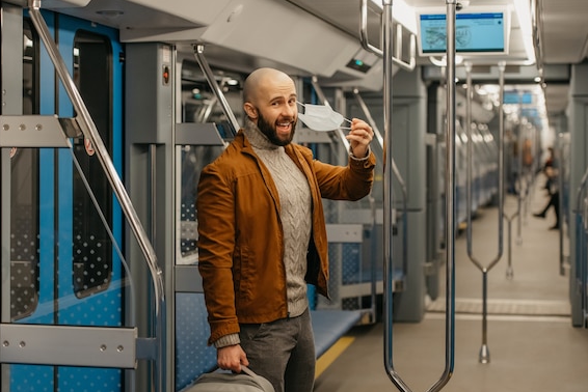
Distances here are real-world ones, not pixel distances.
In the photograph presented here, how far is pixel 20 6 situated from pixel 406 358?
529 centimetres

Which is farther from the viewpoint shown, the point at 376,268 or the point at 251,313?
the point at 376,268

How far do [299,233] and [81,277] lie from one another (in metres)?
1.34

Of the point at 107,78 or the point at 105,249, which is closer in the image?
the point at 105,249

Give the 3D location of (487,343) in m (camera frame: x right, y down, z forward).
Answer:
(1.67, 1.28, 8.84)

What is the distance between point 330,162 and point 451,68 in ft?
17.5

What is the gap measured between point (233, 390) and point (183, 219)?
2169 mm

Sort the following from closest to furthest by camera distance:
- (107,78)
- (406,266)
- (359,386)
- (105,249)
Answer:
(105,249)
(107,78)
(359,386)
(406,266)

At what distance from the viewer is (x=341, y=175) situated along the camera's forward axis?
3.74 metres

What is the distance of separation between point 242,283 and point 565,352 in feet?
18.7

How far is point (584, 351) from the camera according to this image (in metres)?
8.54

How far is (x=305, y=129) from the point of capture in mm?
7495

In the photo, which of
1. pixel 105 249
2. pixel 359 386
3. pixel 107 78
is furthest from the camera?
pixel 359 386

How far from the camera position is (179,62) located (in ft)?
17.6

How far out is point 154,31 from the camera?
15.9 ft

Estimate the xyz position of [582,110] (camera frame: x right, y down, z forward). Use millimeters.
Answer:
(2639, -785, 9399)

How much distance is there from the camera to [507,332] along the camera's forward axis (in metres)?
9.42

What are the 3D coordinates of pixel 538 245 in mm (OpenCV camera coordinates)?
(4424, 892, 18549)

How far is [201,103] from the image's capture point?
6358 mm

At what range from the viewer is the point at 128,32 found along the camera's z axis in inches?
191

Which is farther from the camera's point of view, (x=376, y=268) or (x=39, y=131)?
(x=376, y=268)

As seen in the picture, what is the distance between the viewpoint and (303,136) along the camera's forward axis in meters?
7.43

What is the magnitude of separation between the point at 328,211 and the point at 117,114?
3.11 metres
